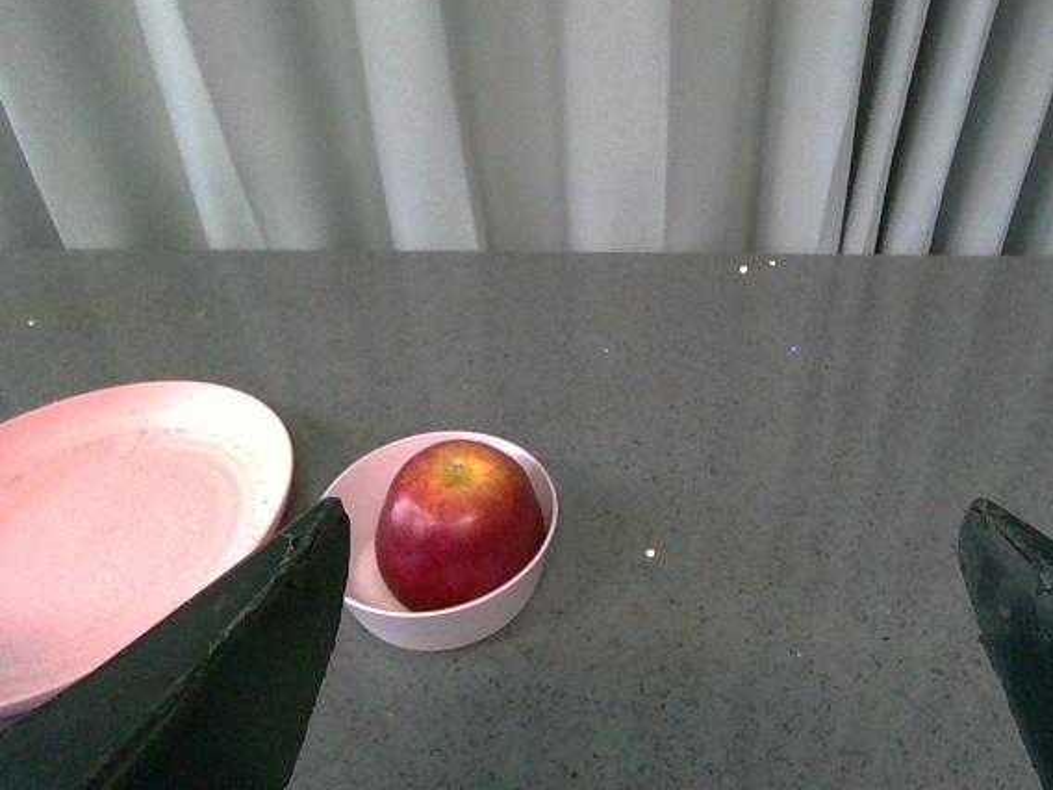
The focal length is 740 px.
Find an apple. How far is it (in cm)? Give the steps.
Pixel: (458, 529)
Endpoints: (377, 560), (529, 484)
Apparent size = √((529 − 377)² + (560 − 484)²) = 170 px
Actual size ≈ 8.1 cm
Distance = focal length × actual size / apparent size = 740 × 8.1 / 170 = 35.3 cm
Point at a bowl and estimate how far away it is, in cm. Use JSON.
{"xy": [455, 627], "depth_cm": 33.7}
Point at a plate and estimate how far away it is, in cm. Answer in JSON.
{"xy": [138, 488], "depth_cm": 44.6}
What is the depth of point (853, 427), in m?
0.499
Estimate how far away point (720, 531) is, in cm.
42.1
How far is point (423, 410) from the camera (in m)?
0.519
